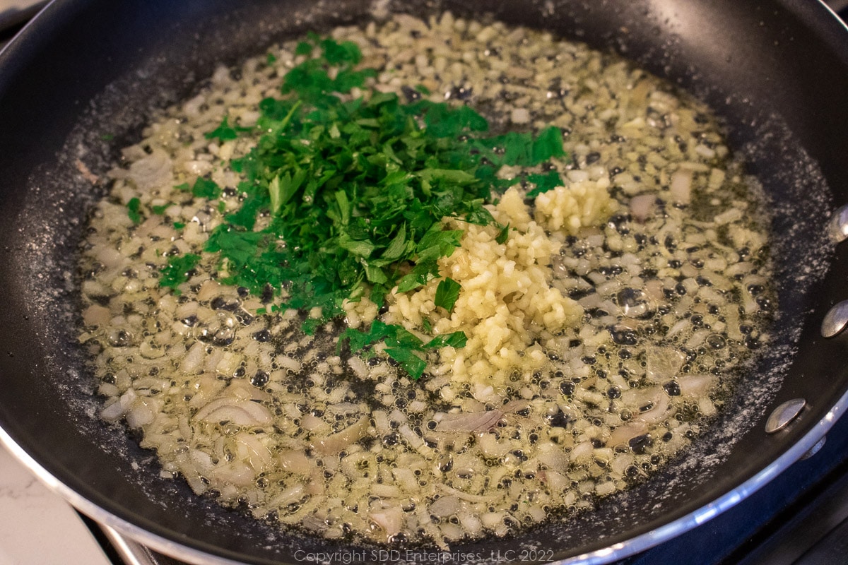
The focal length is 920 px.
**Question:** I'm curious how wide the chopped parsley @ <357, 196> is. In mm, please.
**Answer:** 138 millimetres.

**Question:** the food in pan how wide
In mm, please.
**Answer:** 215 millimetres.

**Question:** I'd like to know the distance between the chopped parsley @ <357, 196> and the food in pan @ <425, 278>. In mm, please.
**Answer:** 39 millimetres.

